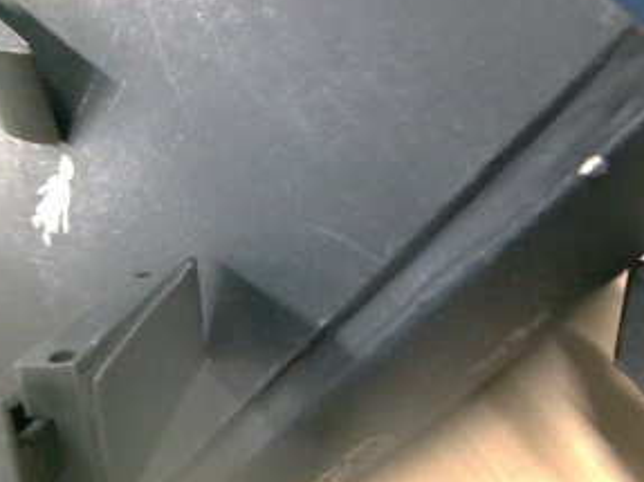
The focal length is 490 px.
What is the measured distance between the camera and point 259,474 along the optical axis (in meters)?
0.109

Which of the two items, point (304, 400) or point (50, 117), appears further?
point (50, 117)

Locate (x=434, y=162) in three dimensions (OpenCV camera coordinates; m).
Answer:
(0.020, -0.014, 0.085)

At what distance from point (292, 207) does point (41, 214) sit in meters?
0.082

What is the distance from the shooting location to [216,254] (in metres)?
0.107

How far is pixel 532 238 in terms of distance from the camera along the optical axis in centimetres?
7.9

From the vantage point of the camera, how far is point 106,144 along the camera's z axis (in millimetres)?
123

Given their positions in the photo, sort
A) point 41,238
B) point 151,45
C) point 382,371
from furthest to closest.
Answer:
point 41,238 > point 151,45 > point 382,371

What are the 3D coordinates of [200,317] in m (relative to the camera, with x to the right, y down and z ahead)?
(-0.023, 0.015, 0.096)

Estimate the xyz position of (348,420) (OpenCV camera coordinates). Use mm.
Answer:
(6, 38, 103)

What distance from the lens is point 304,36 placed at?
0.097m

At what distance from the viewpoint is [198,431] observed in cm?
11.3

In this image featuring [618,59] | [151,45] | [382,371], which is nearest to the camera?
[618,59]

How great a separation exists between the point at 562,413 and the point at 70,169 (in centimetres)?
14.1

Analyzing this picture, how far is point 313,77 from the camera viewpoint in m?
0.097

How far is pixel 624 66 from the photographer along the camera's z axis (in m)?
0.069

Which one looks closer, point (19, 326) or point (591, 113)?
point (591, 113)

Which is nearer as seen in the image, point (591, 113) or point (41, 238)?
point (591, 113)

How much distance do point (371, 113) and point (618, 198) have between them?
0.151ft

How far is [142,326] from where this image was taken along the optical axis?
7.3 cm

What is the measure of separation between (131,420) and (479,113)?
2.84 inches

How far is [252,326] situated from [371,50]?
2.40 inches

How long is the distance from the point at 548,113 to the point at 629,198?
21mm
